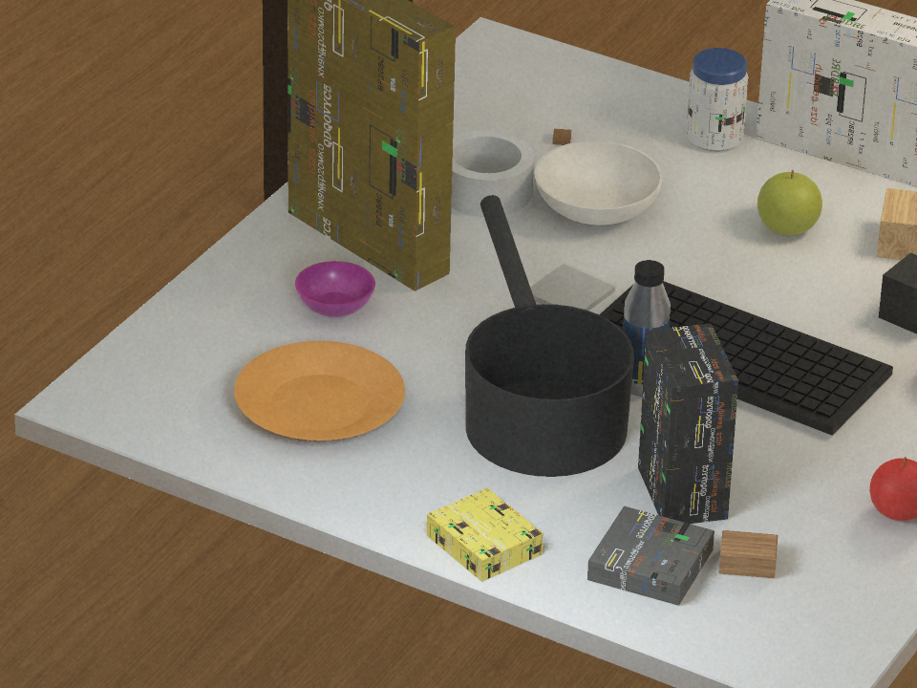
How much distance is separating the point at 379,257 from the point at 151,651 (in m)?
1.040

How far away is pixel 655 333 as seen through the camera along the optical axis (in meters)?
3.799

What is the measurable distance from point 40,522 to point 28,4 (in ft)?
4.602

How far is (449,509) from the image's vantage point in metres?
3.792

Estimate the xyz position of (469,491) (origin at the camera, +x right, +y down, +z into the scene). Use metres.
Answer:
(0.011, 0.147, 3.862)

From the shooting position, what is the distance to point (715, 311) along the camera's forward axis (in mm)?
4104

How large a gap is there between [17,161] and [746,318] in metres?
2.163

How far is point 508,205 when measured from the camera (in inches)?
168.24

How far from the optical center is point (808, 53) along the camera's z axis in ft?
14.186

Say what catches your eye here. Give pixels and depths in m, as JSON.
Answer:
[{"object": "bowl", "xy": [598, 182], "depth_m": 4.325}, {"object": "box", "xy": [650, 555], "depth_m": 3.743}]

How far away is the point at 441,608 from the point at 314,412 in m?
1.202

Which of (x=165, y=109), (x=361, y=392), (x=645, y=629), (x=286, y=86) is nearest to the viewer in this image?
(x=645, y=629)

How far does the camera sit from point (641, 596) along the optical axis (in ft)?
12.241

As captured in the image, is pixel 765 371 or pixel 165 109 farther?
pixel 165 109

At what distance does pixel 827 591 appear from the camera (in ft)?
12.285

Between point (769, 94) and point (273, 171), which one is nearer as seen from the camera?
point (769, 94)

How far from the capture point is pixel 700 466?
3788 millimetres

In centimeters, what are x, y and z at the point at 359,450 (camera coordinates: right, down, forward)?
(-10.0, 10.7, 391.4)
